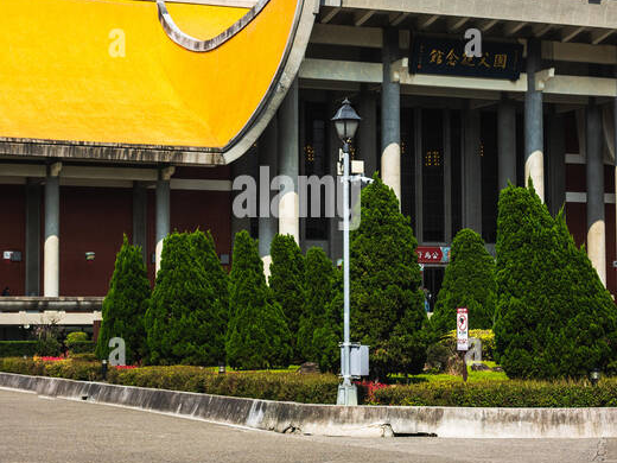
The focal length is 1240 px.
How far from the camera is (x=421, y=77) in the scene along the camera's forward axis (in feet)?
153

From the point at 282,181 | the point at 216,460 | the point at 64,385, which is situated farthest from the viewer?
the point at 282,181

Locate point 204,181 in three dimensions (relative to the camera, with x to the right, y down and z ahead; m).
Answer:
(-4.17, -2.02, 49.76)

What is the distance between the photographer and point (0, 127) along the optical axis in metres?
45.8

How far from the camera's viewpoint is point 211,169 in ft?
163

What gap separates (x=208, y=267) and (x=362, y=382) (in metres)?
7.40

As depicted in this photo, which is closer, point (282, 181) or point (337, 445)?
point (337, 445)

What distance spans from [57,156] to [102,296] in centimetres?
622

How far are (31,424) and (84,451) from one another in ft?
13.1

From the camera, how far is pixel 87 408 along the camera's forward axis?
815 inches

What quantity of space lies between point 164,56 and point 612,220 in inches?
825

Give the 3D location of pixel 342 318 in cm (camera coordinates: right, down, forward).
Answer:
(52, 135, 1920)

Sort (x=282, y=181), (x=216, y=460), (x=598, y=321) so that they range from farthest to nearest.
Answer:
(x=282, y=181), (x=598, y=321), (x=216, y=460)

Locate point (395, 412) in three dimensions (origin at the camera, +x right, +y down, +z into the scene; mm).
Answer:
(1126, 2339, 15987)

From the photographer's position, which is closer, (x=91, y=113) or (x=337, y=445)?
(x=337, y=445)

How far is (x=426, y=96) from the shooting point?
4962cm

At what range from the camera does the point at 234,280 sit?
913 inches

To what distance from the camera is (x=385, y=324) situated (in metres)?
18.8

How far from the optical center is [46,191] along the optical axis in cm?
4604

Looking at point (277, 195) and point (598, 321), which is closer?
point (598, 321)

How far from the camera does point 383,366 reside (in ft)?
61.9

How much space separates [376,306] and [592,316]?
10.5 feet

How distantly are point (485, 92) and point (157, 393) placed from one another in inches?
1188
